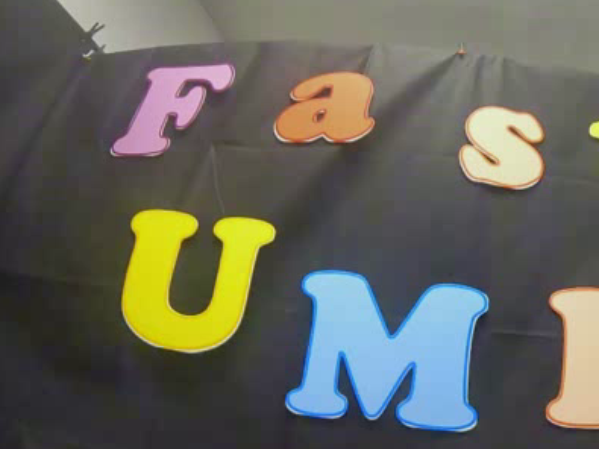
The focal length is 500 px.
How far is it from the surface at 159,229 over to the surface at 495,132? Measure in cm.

Close to 76.0 cm.

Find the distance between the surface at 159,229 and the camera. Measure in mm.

Its depth is about 1045 mm.

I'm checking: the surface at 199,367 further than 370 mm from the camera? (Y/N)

Y

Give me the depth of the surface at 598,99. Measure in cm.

About 99.3 cm.

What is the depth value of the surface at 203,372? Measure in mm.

913 mm, roughly.

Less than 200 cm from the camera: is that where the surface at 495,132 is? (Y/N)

Y

